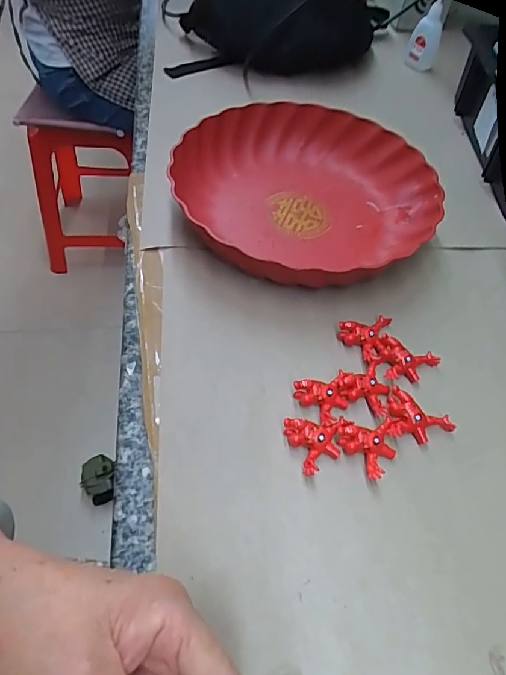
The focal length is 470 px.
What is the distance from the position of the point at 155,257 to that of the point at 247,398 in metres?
0.16

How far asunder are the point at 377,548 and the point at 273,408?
0.11m

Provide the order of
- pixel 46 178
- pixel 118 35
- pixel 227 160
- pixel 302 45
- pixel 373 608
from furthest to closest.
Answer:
1. pixel 46 178
2. pixel 118 35
3. pixel 302 45
4. pixel 227 160
5. pixel 373 608

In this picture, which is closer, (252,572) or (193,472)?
(252,572)

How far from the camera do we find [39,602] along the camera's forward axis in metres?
0.17

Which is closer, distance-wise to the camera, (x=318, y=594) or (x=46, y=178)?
(x=318, y=594)

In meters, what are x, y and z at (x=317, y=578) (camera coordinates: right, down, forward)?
(0.037, 0.138, 0.267)

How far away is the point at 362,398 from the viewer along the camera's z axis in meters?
0.34

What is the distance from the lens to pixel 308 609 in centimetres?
25.8

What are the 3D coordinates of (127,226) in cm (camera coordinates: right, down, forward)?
(-12.1, -10.7, 45.0)

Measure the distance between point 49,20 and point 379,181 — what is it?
931 millimetres

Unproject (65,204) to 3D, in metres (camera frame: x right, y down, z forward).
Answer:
(-0.641, -0.455, 1.600)

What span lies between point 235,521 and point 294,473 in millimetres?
51

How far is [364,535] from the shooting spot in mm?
287

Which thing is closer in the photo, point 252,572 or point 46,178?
point 252,572

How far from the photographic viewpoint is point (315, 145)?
0.53 meters

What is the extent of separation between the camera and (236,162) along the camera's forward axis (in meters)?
0.51

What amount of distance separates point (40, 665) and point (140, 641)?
3.5 cm

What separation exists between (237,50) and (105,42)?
531 millimetres

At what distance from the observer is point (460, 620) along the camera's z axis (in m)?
0.26

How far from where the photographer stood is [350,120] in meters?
0.52

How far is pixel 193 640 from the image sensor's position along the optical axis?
0.595 feet

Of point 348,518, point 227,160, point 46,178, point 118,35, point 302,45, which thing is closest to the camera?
point 348,518
